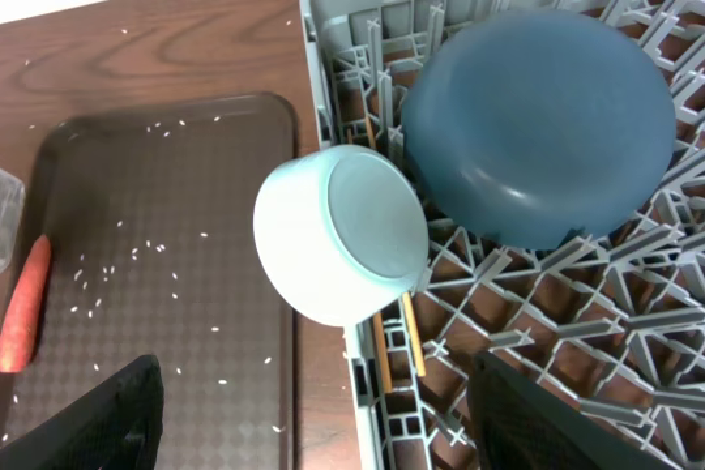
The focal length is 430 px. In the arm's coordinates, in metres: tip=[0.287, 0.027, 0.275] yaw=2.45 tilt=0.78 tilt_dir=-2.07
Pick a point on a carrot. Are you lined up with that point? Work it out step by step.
Carrot: at (15, 346)
Going straight down, the gripper lands at: (371, 381)
Error right in the picture ~ -0.338 m
Error up in the picture ~ 0.027 m
Picture right, in the arm's axes = (cos(yaw), sin(yaw)) = (cos(2.45), sin(2.45)) = (-0.770, 0.638)
Picture up, in the arm's axes = (-sin(yaw), cos(yaw)) = (-0.638, -0.770)
Move = error right * picture right + error up * picture up = -0.338 * (-0.770, 0.638) + 0.027 * (-0.638, -0.770) = (0.243, -0.236) m
New position = tip + move = (0.287, 0.027) + (0.243, -0.236) = (0.530, -0.209) m
Distance to move = sqrt(0.243**2 + (-0.236)**2) = 0.339 m
Lined up (within 0.02 m)? 0.339 >= 0.02, so no
